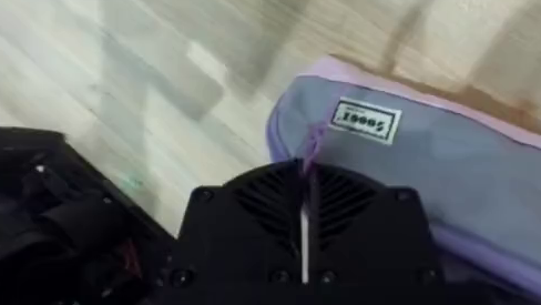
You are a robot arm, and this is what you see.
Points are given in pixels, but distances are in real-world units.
Q1. Distance of the spot at pixel x=266, y=68 relative to the spot at pixel x=485, y=215?
A1. 18.2 cm

Q2. How far away from the viewer does the spot at pixel x=517, y=37 sit?
A2. 21.5 cm

Q3. How much farther off is the spot at pixel x=52, y=52 than the spot at pixel x=465, y=136?
A3. 21.1 cm

